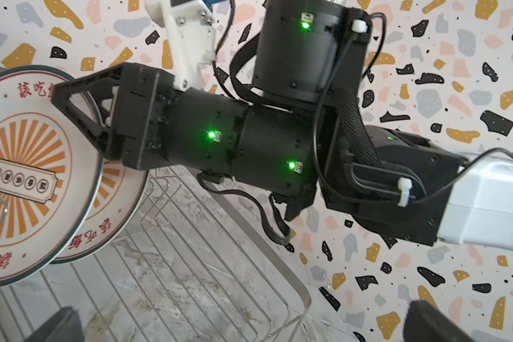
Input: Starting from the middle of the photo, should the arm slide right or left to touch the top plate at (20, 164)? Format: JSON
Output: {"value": "left"}
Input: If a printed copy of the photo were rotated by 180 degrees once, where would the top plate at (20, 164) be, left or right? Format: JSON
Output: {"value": "right"}
